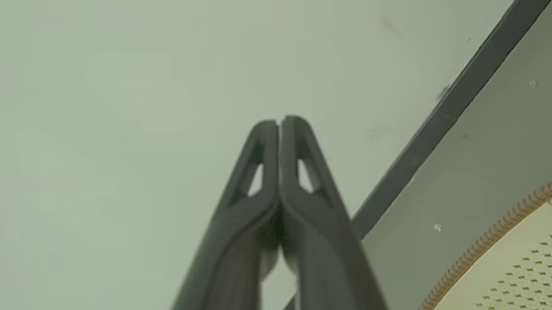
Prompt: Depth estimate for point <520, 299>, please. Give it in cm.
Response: 49.6 centimetres

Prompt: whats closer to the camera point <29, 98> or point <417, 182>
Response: point <29, 98>

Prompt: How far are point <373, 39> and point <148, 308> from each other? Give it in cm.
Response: 72.1 centimetres

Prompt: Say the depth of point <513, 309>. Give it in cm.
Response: 50.5 centimetres

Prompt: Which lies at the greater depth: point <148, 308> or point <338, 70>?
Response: point <148, 308>

